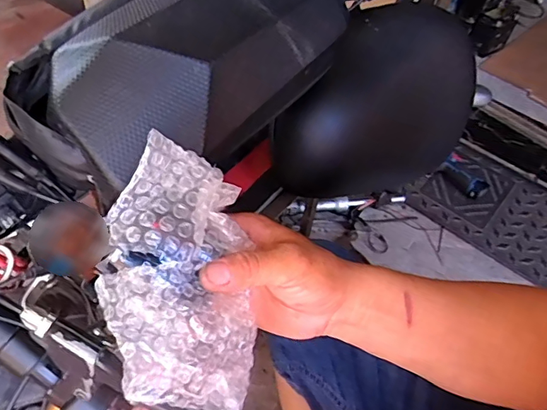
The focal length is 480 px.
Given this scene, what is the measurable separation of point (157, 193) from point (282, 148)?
0.24m

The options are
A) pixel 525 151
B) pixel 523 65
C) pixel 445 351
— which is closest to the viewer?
pixel 445 351

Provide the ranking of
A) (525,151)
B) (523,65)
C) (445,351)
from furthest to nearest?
1. (523,65)
2. (525,151)
3. (445,351)

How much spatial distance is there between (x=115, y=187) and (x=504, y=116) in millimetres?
1409

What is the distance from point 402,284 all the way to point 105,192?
239 millimetres

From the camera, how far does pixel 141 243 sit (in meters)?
0.28

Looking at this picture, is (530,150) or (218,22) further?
(530,150)

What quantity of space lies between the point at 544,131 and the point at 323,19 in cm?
127.3

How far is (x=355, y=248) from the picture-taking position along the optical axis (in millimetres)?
1120

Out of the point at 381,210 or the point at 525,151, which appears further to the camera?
the point at 525,151

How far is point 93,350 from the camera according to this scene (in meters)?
0.31

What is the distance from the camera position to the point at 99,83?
309 mm

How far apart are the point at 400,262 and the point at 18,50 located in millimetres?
911

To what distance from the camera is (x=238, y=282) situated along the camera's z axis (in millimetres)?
316

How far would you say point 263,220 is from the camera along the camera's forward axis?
0.37m

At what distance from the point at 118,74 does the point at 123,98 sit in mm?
17

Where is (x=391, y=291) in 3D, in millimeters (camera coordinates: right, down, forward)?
(93, 68, 385)

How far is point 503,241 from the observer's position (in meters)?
1.19

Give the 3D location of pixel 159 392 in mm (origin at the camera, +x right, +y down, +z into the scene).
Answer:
(-71, 117, 301)

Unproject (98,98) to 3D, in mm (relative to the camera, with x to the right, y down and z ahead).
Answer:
(-115, -70, 309)

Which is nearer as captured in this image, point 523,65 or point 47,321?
point 47,321

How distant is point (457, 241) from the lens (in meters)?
1.19

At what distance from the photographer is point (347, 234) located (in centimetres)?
114.3
